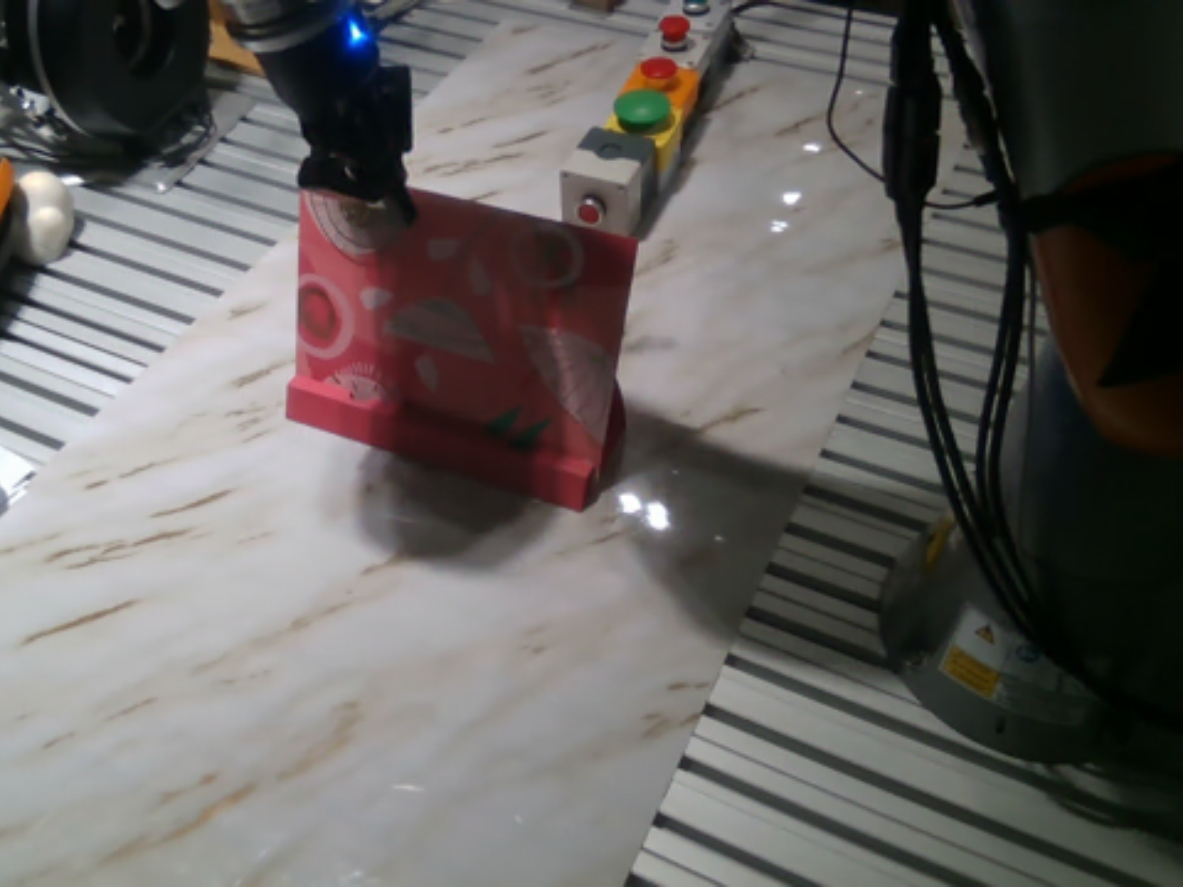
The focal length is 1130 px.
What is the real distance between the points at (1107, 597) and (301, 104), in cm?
57.9
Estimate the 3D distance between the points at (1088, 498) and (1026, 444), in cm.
4.7
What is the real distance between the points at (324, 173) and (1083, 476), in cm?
50.6
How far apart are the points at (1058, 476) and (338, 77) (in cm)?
50.4
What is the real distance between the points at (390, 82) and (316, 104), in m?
0.090
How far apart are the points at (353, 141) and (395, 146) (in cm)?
4.7
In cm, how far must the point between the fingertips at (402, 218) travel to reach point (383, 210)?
2.8
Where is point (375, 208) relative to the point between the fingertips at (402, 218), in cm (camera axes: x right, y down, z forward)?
-1.7, -0.2, -2.5
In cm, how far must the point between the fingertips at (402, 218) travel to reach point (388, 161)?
4.8
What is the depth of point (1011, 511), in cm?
68.5
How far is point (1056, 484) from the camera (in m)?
0.671
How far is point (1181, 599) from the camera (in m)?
0.665
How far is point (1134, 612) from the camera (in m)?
0.668
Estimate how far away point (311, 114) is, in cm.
73.4
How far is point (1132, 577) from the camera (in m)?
0.655
